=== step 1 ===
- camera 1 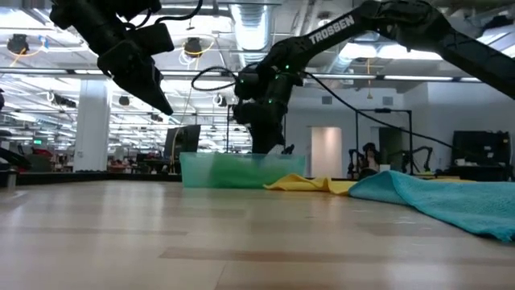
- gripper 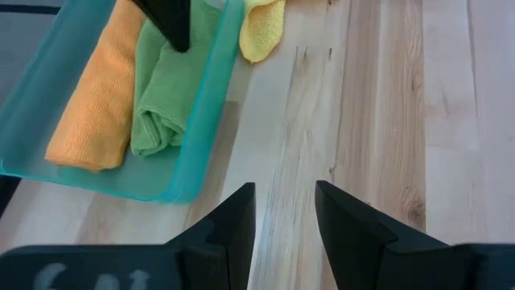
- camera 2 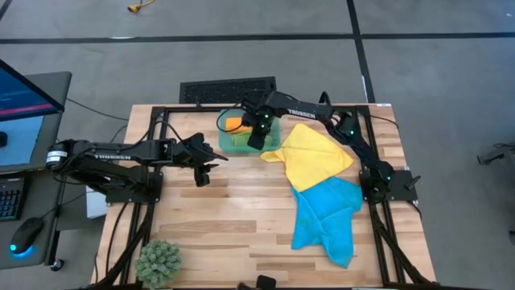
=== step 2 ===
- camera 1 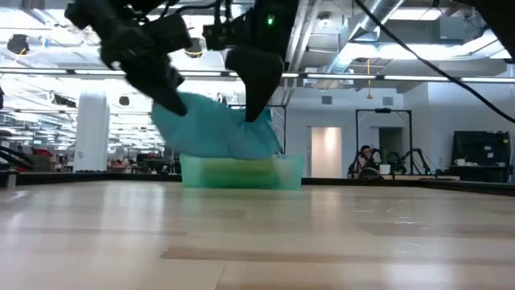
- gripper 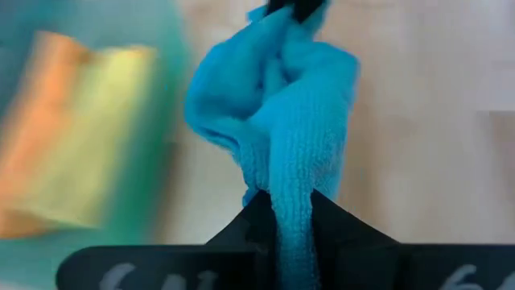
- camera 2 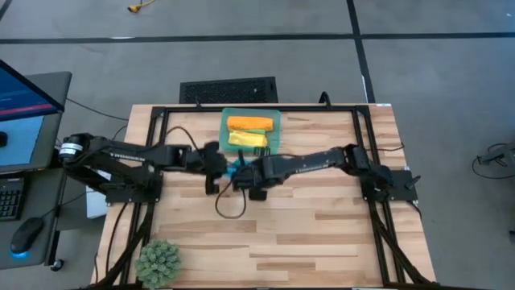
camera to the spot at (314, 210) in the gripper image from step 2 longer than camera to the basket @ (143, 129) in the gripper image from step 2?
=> No
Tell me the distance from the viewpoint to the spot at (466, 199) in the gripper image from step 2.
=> Roughly 20.4 cm
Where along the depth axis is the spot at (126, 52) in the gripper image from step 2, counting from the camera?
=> Roughly 21.5 cm
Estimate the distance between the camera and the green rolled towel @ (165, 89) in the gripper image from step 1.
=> Roughly 22.7 cm
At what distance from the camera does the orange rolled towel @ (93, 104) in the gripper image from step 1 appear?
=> Roughly 25.0 cm
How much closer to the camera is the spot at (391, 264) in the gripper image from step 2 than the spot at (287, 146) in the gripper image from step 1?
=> 21.2 cm
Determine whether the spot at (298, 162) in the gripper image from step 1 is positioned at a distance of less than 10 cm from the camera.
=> No
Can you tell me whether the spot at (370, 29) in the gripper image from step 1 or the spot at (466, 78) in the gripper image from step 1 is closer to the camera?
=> The spot at (466, 78) in the gripper image from step 1
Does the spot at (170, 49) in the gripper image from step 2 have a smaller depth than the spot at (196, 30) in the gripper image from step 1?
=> No
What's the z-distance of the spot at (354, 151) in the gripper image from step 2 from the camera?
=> Roughly 23.0 cm
